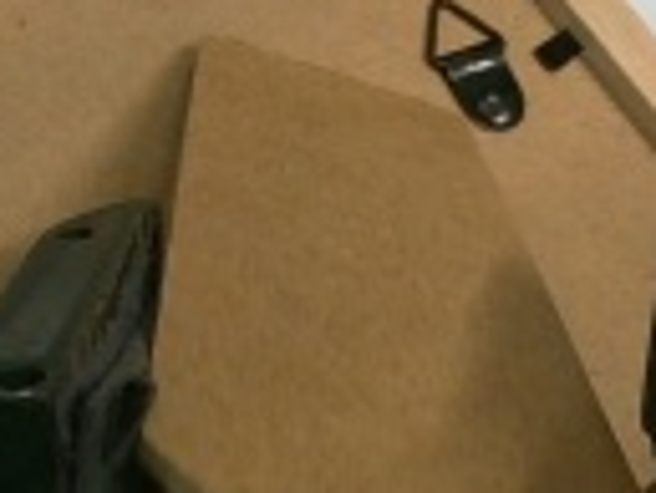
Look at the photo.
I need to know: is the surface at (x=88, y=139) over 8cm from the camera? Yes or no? Yes
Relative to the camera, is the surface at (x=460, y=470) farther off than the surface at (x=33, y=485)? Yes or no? Yes
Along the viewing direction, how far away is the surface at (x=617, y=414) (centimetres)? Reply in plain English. 12.6cm.
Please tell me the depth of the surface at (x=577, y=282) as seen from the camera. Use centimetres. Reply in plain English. It's about 13.9cm away.
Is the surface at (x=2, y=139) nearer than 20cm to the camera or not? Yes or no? Yes
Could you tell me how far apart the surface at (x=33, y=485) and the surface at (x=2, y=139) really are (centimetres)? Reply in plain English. Around 6.5cm.
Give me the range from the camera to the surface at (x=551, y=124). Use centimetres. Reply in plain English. The surface at (x=551, y=124) sits about 14.8cm away.
